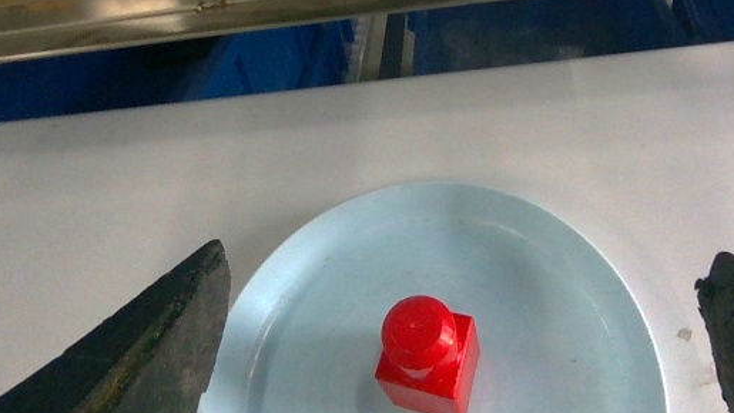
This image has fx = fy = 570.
(1) Hooking the pale blue round plate located at <575, 278> and towing it leftward across the picture would take it which way, toward the centre or away from the centre? Answer in JSON.
Solution: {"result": "toward the centre"}
(2) Would shoving the pale blue round plate located at <575, 278> rightward bring it closer to the middle of the picture? Answer in JSON.
Solution: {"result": "no"}
